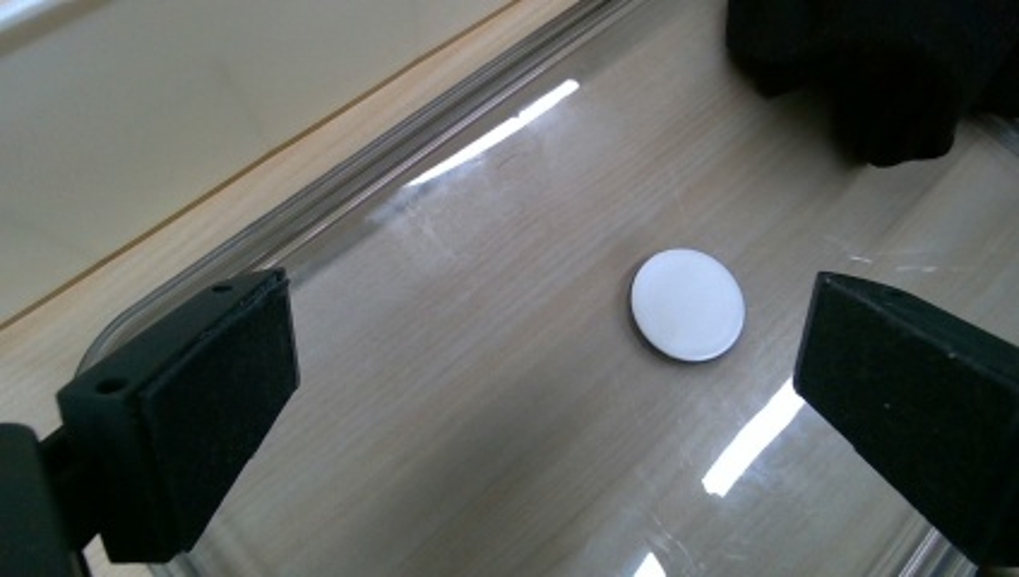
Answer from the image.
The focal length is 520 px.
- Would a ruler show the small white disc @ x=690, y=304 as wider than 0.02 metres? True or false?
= true
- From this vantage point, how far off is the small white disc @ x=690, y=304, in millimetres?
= 158
